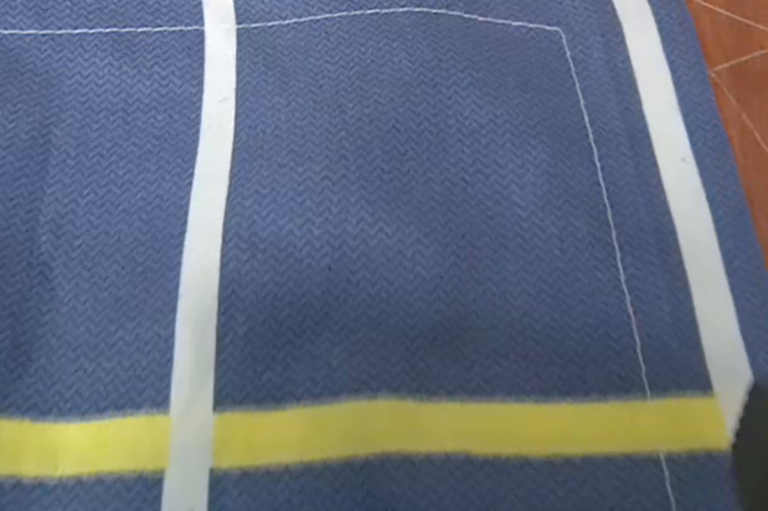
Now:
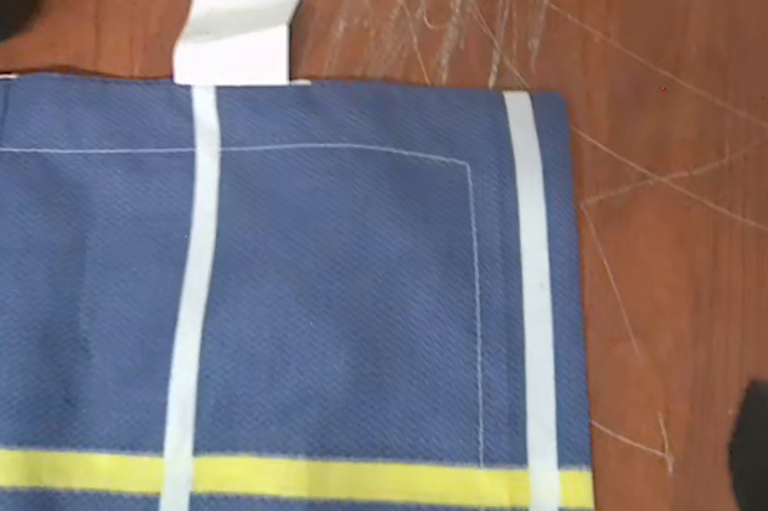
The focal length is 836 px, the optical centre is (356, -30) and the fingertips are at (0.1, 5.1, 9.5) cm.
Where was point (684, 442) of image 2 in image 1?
out of view
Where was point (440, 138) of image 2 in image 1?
[521, 4]
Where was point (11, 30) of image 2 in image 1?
out of view
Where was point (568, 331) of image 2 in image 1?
[732, 215]
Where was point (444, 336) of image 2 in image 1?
[564, 228]
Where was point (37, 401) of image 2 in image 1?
out of view
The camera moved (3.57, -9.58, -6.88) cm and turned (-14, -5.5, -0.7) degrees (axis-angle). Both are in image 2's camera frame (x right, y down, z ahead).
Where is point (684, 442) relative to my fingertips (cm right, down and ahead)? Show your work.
Match in image 1: out of view, so can't triangulate
Estimated depth ≈ 23.8 cm
Right of the camera ≈ 9.4 cm
Down from the camera ≈ 12.6 cm
Offset = (right, down, depth) - fingertips = (9.4, 12.6, 23.8) - (0.1, 5.1, 9.5) = (9.3, 7.5, 14.3) cm
If I closed now, would that point be between the fingertips? no
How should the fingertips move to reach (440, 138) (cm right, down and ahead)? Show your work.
Match in image 1: (521, 4)
Lens distortion: small
Without the rotation = (521, 4) rotated by (14, 5.5, 0.7) degrees = (612, -202)
Disparity in y = -202 - 138 = -340 px
Pixels from centre = -202 - (-30) = -172 px
Depth = (focal length · move down - pixels from centre · move ahead) / disparity = (836 · (-9.58) - (-172) · (-6.88)) / (-340) = (-8008.88 - 1183.36) / (-340) = -9192.24 / (-340) = 27.0 cm
Right of the camera ≈ 2.7 cm
Down from the camera ≈ 5.1 cm
Offset = (right, down, depth) - fingertips = (2.7, 5.1, 27.0) - (0.1, 5.1, 9.5) = (2.6, 0.0, 17.5) cm
If I closed now, would that point be between the fingertips? no
